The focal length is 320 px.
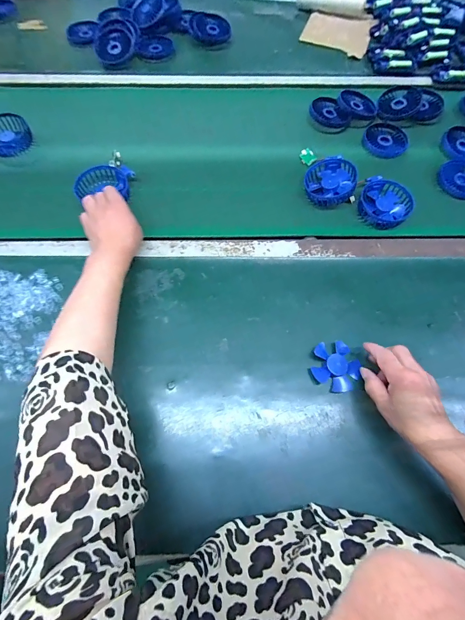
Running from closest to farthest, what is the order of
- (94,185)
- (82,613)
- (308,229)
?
(82,613) → (94,185) → (308,229)

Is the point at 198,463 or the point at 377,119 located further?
the point at 377,119

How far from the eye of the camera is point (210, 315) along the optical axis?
478 mm

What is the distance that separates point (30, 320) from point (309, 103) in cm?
66.0

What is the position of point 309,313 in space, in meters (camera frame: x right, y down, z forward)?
(0.118, 0.006, 0.491)

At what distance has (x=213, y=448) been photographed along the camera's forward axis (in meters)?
0.411

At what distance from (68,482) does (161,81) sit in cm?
77.0

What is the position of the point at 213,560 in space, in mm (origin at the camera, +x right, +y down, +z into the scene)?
(-14, 196, 247)

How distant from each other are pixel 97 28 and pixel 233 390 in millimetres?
877

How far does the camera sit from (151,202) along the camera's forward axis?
2.149ft

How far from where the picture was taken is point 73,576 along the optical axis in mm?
187

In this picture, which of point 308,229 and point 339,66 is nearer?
point 308,229

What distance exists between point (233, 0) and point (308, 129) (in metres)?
0.465

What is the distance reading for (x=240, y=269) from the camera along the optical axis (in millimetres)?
510

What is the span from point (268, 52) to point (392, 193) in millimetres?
471

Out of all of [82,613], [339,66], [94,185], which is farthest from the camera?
[339,66]

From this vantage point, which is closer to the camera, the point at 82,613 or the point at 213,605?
the point at 82,613

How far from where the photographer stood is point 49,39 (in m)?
0.839

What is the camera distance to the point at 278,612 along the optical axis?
0.220 m

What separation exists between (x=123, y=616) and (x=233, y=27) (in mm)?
1010

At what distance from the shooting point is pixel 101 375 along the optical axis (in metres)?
0.325

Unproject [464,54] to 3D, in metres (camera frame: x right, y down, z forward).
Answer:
(0.527, -0.580, 0.720)

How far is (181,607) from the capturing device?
0.197 metres
